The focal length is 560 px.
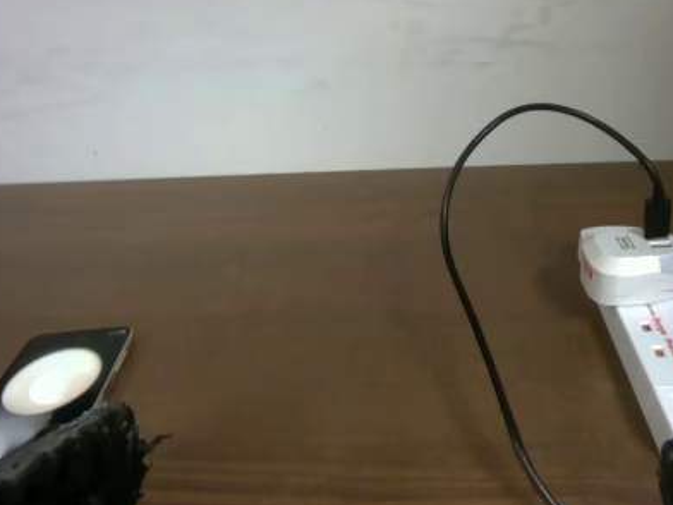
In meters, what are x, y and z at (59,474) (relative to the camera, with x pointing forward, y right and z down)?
(0.080, -0.036, 0.029)

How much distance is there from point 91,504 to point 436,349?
0.296m

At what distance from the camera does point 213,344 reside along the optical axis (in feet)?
1.307

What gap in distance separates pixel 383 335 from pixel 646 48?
405 millimetres

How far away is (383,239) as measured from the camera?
19.45 inches

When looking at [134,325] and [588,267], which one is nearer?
[588,267]

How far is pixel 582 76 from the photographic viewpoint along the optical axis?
0.540 m

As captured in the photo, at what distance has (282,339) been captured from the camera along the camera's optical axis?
39.4 centimetres

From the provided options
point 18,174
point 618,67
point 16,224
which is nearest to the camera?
point 618,67

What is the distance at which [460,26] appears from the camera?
53.3 cm

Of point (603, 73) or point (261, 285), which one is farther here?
point (603, 73)

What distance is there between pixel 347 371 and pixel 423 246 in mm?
158

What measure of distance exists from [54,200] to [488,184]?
468 millimetres

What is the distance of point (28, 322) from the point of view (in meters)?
0.448

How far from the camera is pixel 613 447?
0.920 feet

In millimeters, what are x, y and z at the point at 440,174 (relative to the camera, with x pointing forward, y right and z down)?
(596, 114, -85)

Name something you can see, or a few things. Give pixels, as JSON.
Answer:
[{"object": "charger", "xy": [491, 373]}]

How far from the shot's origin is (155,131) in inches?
25.00
